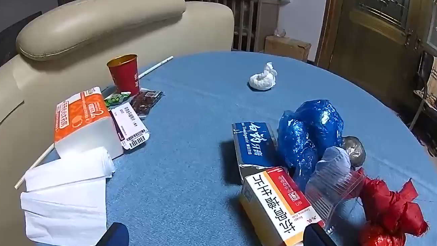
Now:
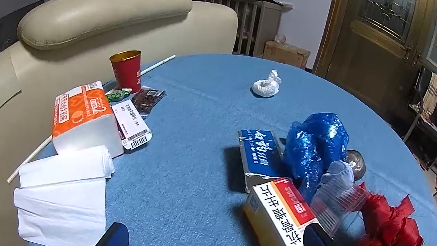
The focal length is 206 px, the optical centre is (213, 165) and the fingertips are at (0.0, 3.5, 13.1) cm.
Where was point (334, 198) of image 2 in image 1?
[330, 186]
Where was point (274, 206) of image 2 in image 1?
[266, 195]
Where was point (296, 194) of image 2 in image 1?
[290, 183]
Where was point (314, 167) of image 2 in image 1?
[307, 155]
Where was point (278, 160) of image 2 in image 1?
[273, 151]
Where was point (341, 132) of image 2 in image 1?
[334, 118]
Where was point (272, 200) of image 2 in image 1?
[265, 190]
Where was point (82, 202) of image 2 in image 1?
[84, 201]
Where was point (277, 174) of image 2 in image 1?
[270, 164]
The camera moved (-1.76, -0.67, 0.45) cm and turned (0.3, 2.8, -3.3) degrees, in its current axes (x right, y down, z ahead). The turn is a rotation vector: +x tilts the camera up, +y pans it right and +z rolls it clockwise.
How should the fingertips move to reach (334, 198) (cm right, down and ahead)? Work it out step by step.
In image 1: (330, 186)
Lens distortion: too large to triangulate
Depth ≈ 17.1 cm
Right of the camera ≈ 11.6 cm
Down from the camera ≈ 3.2 cm
From the fingertips = (right, down, depth) − fingertips = (11.6, 3.2, 17.1) − (0.0, 3.5, 13.1) = (11.6, -0.3, 4.0) cm
Between the fingers? no
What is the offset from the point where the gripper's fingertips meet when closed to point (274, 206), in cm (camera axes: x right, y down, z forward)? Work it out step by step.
In image 1: (266, 195)
Lens distortion: small
Corrected for the turn = (266, 195) rotated by (-0.3, -2.8, 3.3) degrees = (254, 198)
Disparity in x = 254 − 274 = -20 px
Pixels from centre = 254 − 213 = 41 px
Depth = (focal length × move right − pixels from centre × move ahead) ÷ disparity = (206 × (-1.76) − 41 × 0.45) ÷ (-20) = (-362.56 − 18.45) ÷ (-20) = -381.01 ÷ (-20) = 19.1 cm
Right of the camera ≈ 5.8 cm
Down from the camera ≈ 3.9 cm
From the fingertips = (right, down, depth) − fingertips = (5.8, 3.9, 19.1) − (0.0, 3.5, 13.1) = (5.8, 0.4, 6.0) cm
Between the fingers? no
